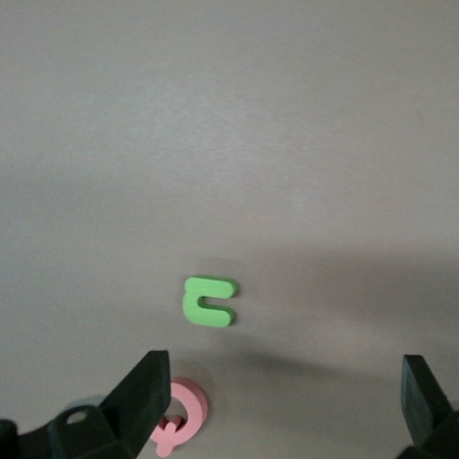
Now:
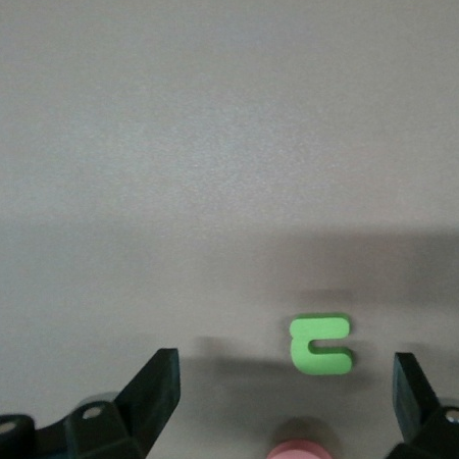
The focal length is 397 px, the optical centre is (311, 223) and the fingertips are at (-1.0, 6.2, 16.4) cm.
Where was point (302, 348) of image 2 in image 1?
[192, 301]
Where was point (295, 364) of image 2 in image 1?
[184, 313]
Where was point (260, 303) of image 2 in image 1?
[166, 260]
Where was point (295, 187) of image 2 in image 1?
[211, 170]
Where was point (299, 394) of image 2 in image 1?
[185, 339]
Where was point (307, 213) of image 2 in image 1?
[217, 193]
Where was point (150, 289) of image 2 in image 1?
[78, 234]
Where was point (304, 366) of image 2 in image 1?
[191, 316]
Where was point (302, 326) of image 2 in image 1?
[195, 283]
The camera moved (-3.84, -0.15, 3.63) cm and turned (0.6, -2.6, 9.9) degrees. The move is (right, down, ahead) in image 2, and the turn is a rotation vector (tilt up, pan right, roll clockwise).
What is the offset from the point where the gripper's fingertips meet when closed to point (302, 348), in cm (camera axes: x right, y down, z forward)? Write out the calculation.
In image 1: (192, 301)
Lens distortion: small
Corrected for the turn = (192, 301) rotated by (-0.6, 2.6, -9.9) degrees = (226, 322)
Shift in x = 226 − 302 = -76 px
Pixels from centre = 226 − 311 = -85 px
Depth = (focal length × move right − pixels from centre × move ahead) / shift = (397 × (-3.84) − (-85) × 3.63) / (-76) = (-1524.48 − (-308.55)) / (-76) = -1215.93 / (-76) = 16.0 cm
Right of the camera = (x − centre x) × depth / focal length = (302 − 311) × 16.0 / 397 = -0.4 cm
Down from the camera = (y − centre y) × depth / focal length = (348 − 223) × 16.0 / 397 = 5.0 cm
From the fingertips = (right, down, depth) − fingertips = (-0.4, 5.0, 16.0) − (-1.0, 6.2, 16.4) = (0.6, -1.2, -0.4) cm
Would the fingertips close on that exact spot? maybe
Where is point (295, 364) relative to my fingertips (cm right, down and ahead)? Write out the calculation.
In image 1: (184, 313)
Lens distortion: small
Corrected for the turn = (184, 313) rotated by (-0.6, 2.6, -9.9) degrees = (221, 335)
Shift in x = 221 − 295 = -74 px
Pixels from centre = 221 − 311 = -90 px
Depth = (focal length × move right − pixels from centre × move ahead) / shift = (397 × (-3.84) − (-90) × 3.63) / (-74) = (-1524.48 − (-326.7)) / (-74) = -1197.78 / (-74) = 16.2 cm
Right of the camera = (x − centre x) × depth / focal length = (295 − 311) × 16.2 / 397 = -0.7 cm
Down from the camera = (y − centre y) × depth / focal length = (364 − 223) × 16.2 / 397 = 5.8 cm
From the fingertips = (right, down, depth) − fingertips = (-0.7, 5.8, 16.2) − (-1.0, 6.2, 16.4) = (0.3, -0.4, -0.2) cm
Would the fingertips close on that exact spot? yes
